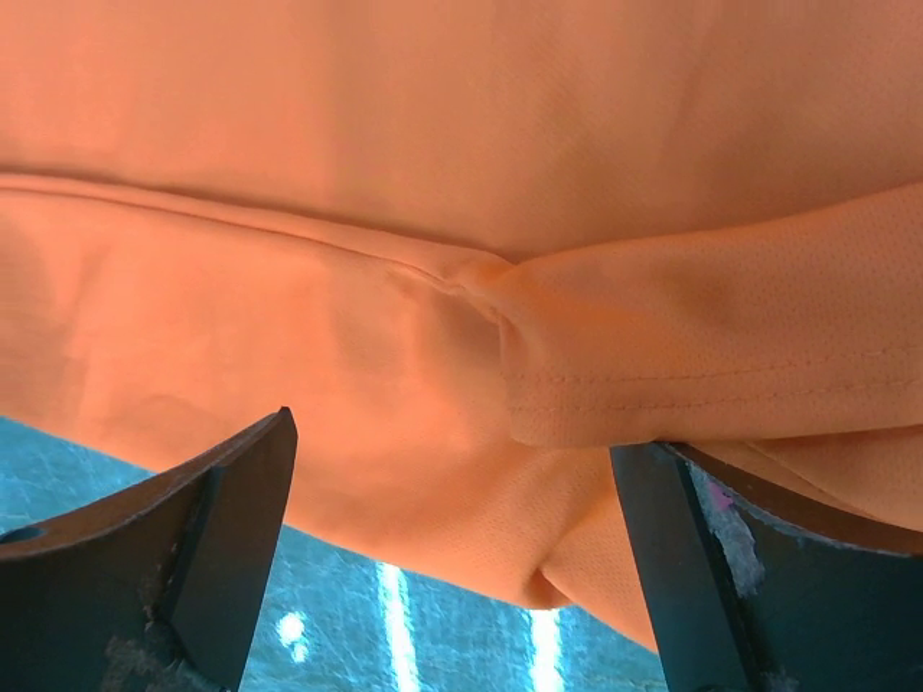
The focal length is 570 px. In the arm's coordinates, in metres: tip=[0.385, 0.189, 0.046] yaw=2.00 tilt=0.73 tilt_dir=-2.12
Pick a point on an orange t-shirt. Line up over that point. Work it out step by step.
Orange t-shirt: at (511, 238)
Going straight down, the gripper lands at: (493, 392)
Error right in the picture ≈ 0.004 m
Error up in the picture ≈ 0.047 m
Picture right, in the arm's axes = (cos(yaw), sin(yaw)) = (cos(2.00), sin(2.00)) = (-0.416, 0.909)
Picture up, in the arm's axes = (-sin(yaw), cos(yaw)) = (-0.909, -0.416)
Move = error right × picture right + error up × picture up = 0.004 × (-0.416, 0.909) + 0.047 × (-0.909, -0.416) = (-0.044, -0.016) m
Target = tip + move = (0.385, 0.189) + (-0.044, -0.016) = (0.341, 0.173) m
Distance to move = √((-0.044)² + (-0.016)²) = 0.047 m
Lined up to begin with (within 0.02 m)? 0.047 ≥ 0.02, so no
